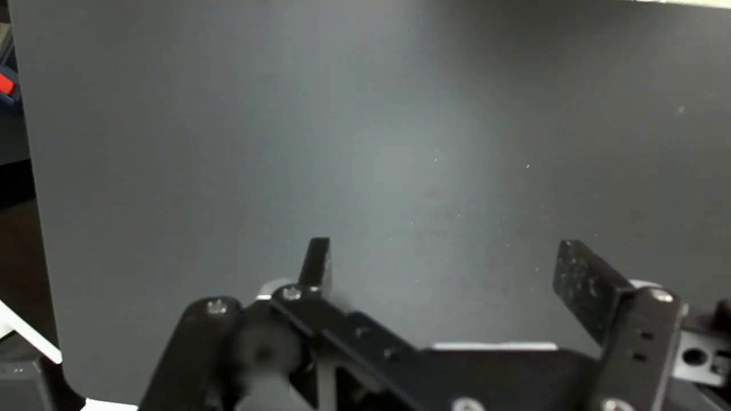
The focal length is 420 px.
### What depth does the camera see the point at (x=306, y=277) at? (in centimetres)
12.7 centimetres

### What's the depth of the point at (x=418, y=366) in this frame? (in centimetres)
8.1 centimetres

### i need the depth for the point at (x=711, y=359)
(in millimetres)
112 millimetres

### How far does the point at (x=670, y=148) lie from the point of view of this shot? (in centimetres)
53.6 centimetres

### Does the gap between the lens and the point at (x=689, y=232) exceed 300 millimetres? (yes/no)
yes

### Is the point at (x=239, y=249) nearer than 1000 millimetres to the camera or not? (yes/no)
yes

